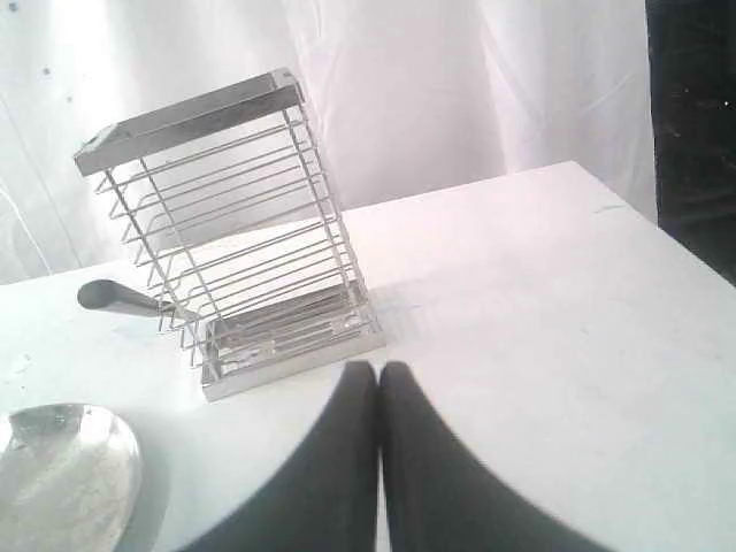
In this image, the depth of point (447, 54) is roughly 73.2 centimeters.
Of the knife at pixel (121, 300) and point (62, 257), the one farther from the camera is point (62, 257).
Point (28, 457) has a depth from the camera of 43.0 centimeters.
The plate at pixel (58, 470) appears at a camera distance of 41.2 centimeters.
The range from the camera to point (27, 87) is 76.7 centimeters.
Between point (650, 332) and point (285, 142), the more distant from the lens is point (285, 142).
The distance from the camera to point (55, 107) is 77.7 centimeters.
